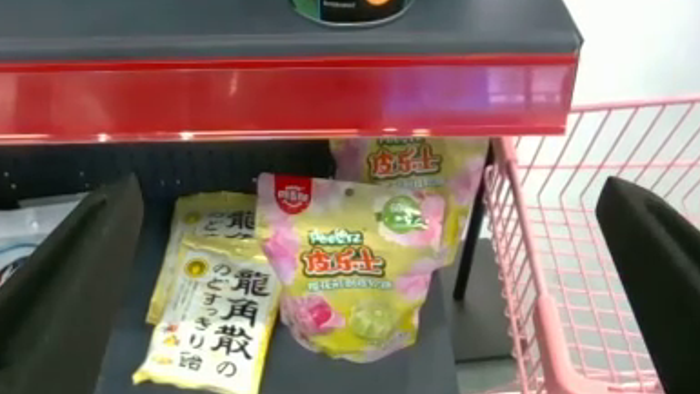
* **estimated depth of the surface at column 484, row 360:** 46 in
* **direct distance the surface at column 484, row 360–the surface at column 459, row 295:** 5 in
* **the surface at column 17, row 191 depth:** 30 in
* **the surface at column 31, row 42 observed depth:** 12 in
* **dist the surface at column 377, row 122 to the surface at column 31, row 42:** 7 in
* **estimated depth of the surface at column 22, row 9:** 13 in
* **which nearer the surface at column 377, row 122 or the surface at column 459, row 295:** The surface at column 377, row 122
